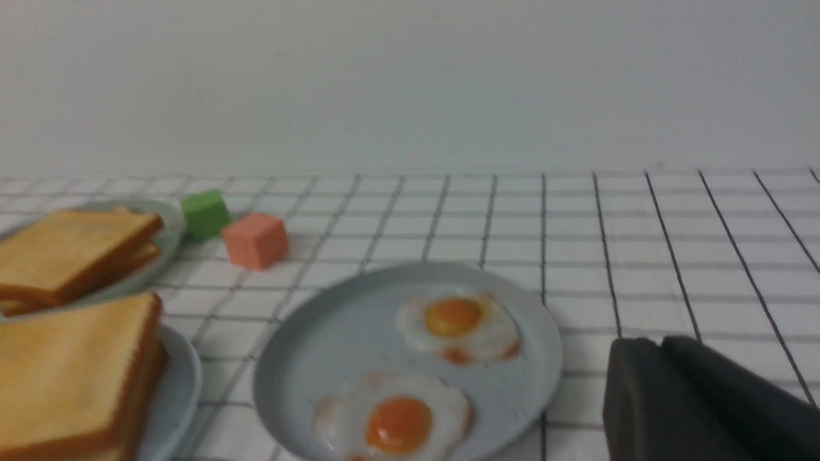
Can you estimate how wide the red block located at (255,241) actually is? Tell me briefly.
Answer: 51 mm wide.
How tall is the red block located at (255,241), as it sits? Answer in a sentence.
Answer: I'd say 32 mm.
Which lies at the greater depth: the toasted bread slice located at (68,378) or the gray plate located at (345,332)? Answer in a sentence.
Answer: The gray plate is further away.
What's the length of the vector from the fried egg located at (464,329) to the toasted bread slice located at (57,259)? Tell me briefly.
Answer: Just about 328 mm.
